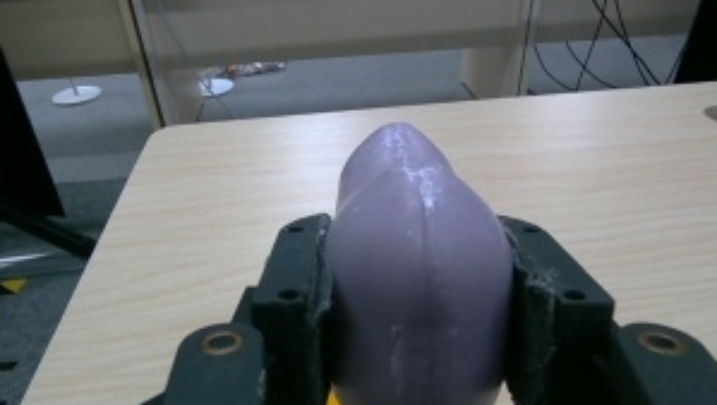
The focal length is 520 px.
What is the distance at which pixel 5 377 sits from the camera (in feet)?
4.07

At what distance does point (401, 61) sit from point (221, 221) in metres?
2.95

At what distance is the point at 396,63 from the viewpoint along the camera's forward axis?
125.01 inches

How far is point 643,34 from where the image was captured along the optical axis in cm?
195.7

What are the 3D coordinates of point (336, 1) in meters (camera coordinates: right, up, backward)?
(-0.076, 0.720, -1.891)

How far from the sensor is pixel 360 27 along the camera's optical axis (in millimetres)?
1939

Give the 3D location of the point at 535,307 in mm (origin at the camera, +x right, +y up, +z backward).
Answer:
(27, -16, -77)

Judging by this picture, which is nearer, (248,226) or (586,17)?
(248,226)

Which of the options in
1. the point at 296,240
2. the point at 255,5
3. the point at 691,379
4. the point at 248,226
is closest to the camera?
the point at 691,379

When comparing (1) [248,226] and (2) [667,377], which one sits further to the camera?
(1) [248,226]

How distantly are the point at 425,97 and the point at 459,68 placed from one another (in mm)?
387

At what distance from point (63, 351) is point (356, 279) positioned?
0.27 meters

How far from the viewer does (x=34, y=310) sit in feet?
4.77

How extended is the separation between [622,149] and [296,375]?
45.2cm

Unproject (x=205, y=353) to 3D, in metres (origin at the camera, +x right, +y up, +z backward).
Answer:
(-0.020, -0.020, -0.067)

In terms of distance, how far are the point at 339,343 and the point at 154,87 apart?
2.18 metres

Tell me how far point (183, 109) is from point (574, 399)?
8.081 ft

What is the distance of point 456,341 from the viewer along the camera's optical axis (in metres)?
0.07

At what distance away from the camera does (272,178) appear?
1.424 feet

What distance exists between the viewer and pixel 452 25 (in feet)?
6.40

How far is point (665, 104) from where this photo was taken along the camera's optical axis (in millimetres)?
534

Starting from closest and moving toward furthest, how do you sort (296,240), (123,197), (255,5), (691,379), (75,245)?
1. (691,379)
2. (296,240)
3. (123,197)
4. (75,245)
5. (255,5)

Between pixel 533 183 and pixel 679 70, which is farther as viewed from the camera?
pixel 679 70
